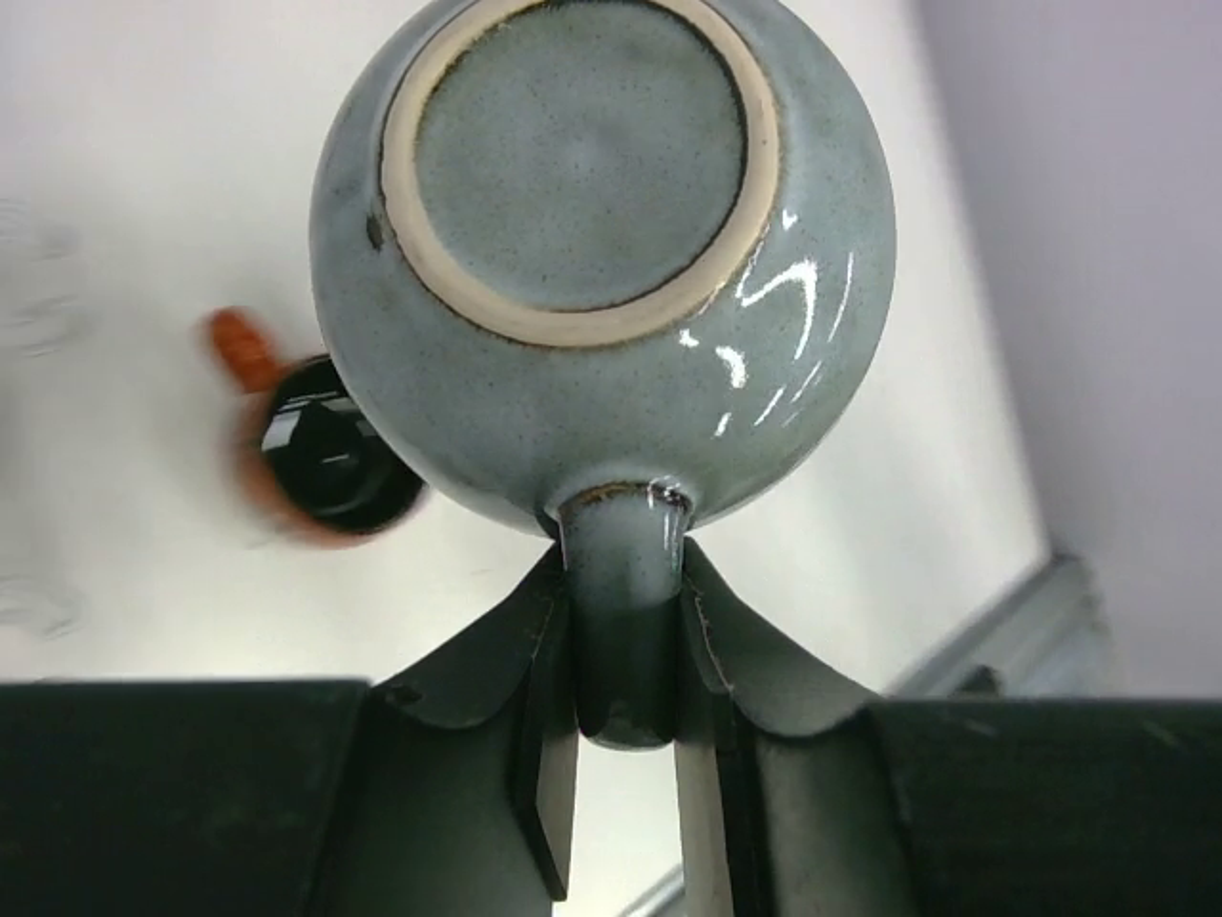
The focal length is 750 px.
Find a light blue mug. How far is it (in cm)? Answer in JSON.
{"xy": [604, 218], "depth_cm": 9.9}
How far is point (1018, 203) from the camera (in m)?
0.691
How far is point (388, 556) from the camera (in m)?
0.356
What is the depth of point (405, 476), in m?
0.321
